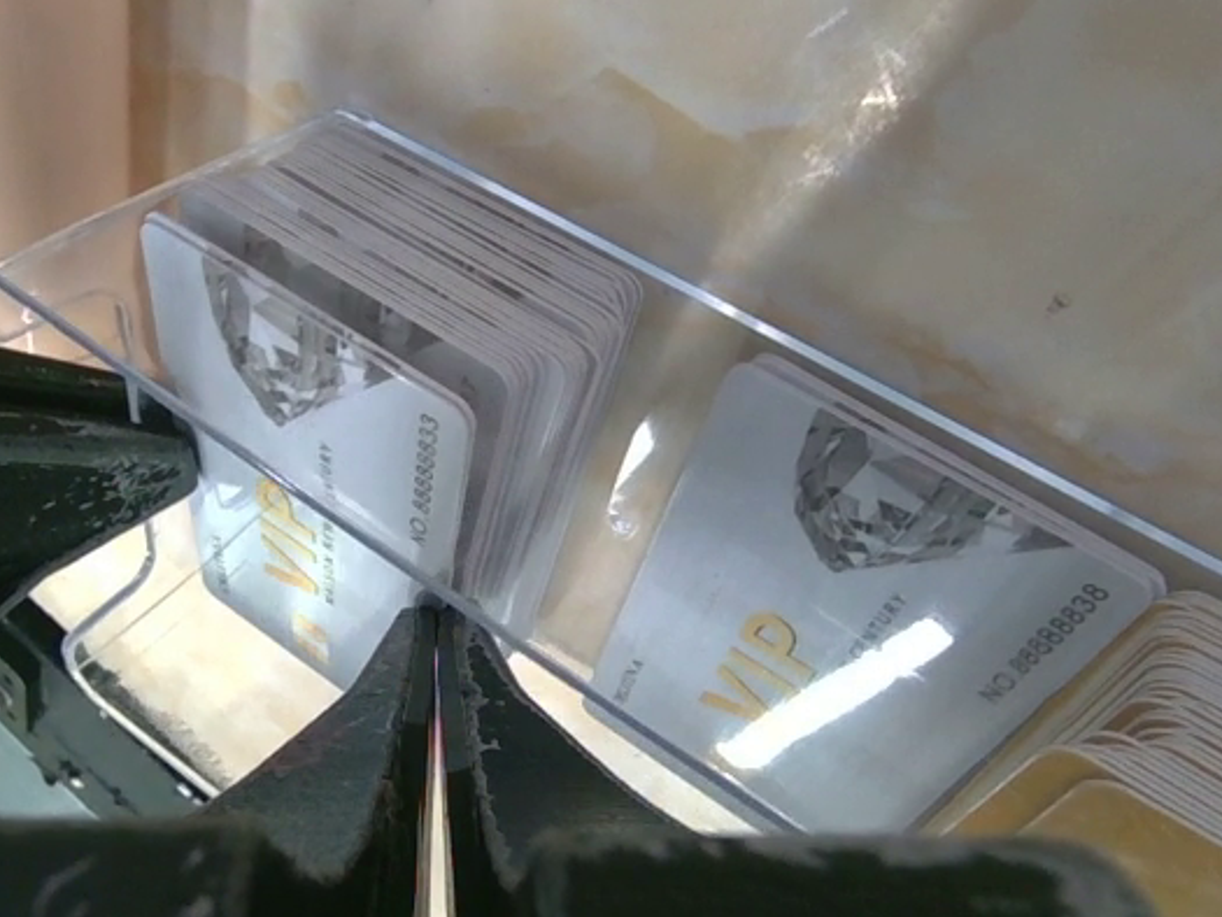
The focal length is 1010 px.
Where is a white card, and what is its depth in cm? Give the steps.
Pixel: (860, 620)
Endpoints: (661, 528), (1015, 725)
Span in pixels = sqrt((1015 - 661)^2 + (725 - 528)^2) = 405 px
True span ≈ 5.3 cm
Depth = focal length * true span / span in pixels = 1010 * 5.3 / 405 = 13.2 cm
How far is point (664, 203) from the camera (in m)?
0.128
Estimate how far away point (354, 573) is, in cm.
15.6
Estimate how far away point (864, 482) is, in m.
0.125
